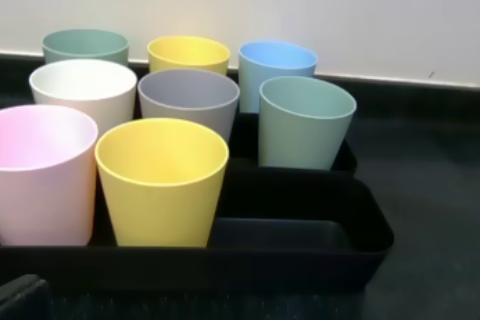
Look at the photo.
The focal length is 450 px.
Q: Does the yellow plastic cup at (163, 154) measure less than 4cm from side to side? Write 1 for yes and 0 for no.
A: 0
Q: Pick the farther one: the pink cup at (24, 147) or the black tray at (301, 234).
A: black tray
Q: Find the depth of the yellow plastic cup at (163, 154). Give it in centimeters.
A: 31.4
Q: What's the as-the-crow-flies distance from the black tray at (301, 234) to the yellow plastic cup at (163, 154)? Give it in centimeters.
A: 12.4
